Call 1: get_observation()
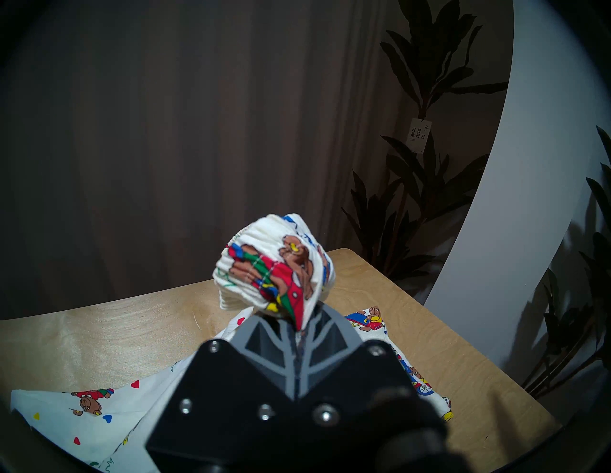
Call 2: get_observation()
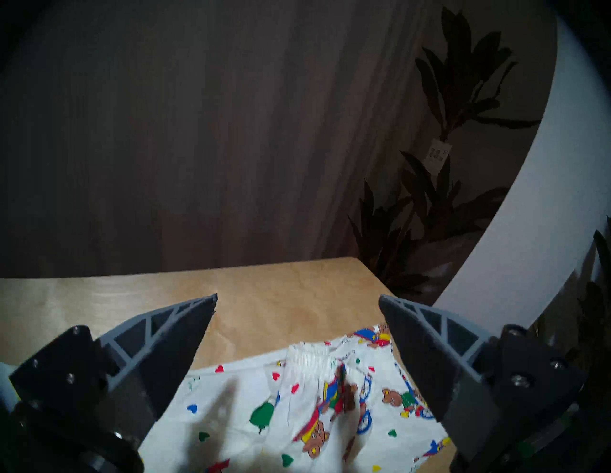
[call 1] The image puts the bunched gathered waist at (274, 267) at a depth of 9.9 cm.
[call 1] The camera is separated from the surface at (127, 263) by 78.2 cm.
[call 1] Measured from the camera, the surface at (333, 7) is 70.4 cm away.
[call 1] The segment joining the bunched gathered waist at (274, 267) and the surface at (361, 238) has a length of 103.3 cm.
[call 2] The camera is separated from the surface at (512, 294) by 43.4 cm.
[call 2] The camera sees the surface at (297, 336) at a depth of 30.7 cm.
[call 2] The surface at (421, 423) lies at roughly 22.0 cm from the camera.
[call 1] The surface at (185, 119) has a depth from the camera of 67.1 cm.
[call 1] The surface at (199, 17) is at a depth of 54.4 cm.
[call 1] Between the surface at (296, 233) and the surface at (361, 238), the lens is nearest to the surface at (296, 233).
